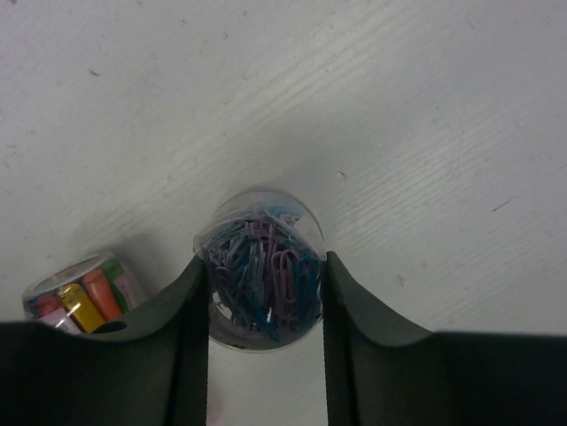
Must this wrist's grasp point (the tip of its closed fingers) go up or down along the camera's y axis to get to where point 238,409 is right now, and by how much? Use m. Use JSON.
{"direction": "down", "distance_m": 0.092}

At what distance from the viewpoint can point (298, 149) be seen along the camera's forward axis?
166 millimetres

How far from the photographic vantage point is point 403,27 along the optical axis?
0.151 metres

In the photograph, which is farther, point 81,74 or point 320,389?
point 320,389

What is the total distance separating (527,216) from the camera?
0.171 metres

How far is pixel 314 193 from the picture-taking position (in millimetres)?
171

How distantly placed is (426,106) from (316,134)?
52mm

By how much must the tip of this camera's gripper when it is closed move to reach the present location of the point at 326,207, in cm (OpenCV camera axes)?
(2.7, -2.9, 2.5)

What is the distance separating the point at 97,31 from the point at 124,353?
15.3cm

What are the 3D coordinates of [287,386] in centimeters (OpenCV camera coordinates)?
(-0.1, 10.0, 20.1)

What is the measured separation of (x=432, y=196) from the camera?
170 millimetres

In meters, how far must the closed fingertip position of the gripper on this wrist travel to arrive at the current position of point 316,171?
0.055

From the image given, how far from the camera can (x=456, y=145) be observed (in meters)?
0.163

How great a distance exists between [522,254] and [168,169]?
185 mm

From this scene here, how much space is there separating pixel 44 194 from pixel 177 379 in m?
0.135

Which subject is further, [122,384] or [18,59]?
[18,59]

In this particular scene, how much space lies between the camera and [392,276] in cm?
18.1

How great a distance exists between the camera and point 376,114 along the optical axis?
16.1 centimetres

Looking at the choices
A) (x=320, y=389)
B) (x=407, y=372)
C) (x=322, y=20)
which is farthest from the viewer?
(x=320, y=389)

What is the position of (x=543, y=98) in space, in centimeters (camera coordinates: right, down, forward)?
(11.7, -5.4, 15.7)

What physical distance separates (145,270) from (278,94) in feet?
0.376

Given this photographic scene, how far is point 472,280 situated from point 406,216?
51mm

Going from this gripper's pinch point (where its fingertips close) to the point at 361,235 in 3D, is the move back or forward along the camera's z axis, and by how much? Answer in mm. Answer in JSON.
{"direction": "forward", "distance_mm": 28}

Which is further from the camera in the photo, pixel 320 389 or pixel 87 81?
pixel 320 389

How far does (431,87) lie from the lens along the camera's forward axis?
157mm

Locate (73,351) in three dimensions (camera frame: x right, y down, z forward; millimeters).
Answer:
(-32, 20, 51)

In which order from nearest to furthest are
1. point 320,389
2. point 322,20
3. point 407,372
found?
point 407,372 → point 322,20 → point 320,389
